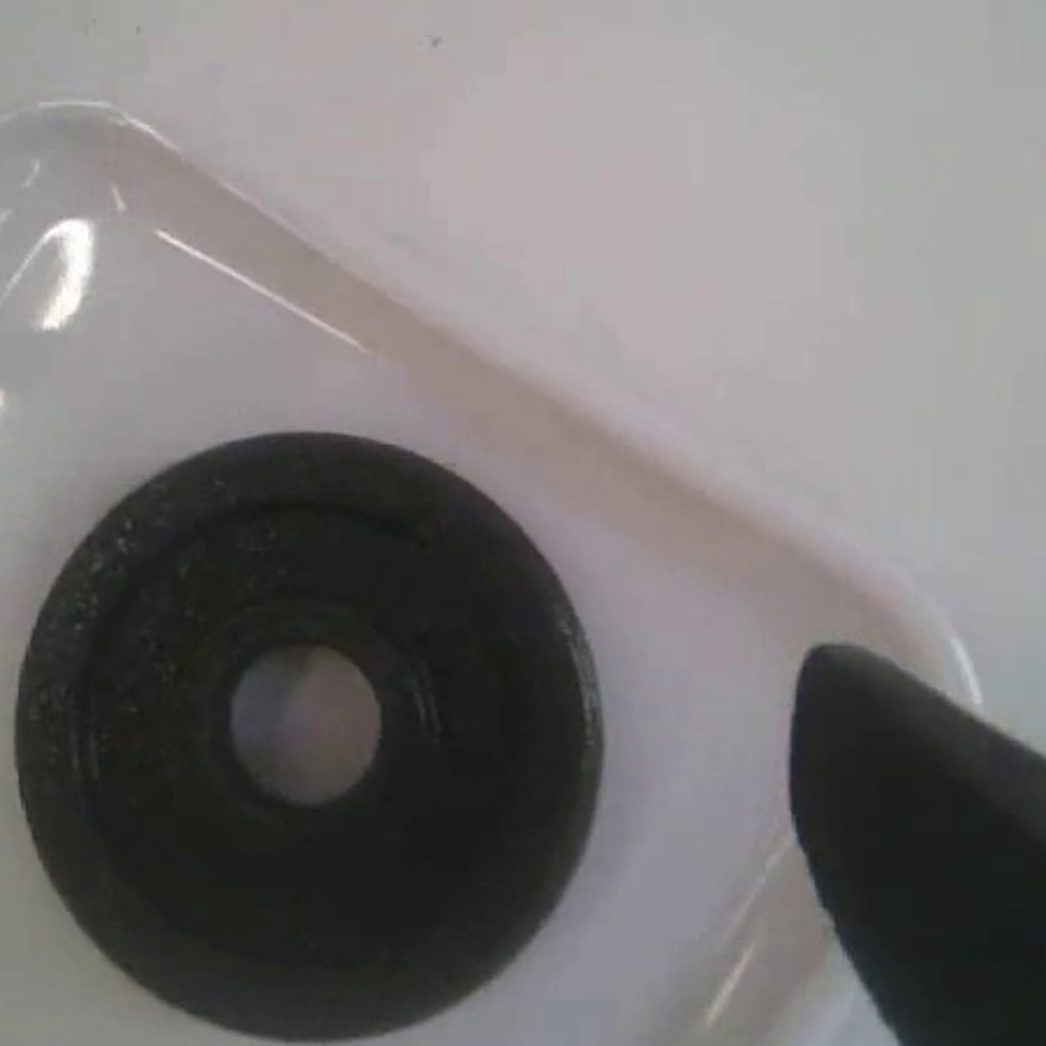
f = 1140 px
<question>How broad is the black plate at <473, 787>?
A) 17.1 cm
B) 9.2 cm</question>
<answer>B) 9.2 cm</answer>
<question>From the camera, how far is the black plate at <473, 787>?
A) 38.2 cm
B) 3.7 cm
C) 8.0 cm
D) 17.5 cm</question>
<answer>D) 17.5 cm</answer>
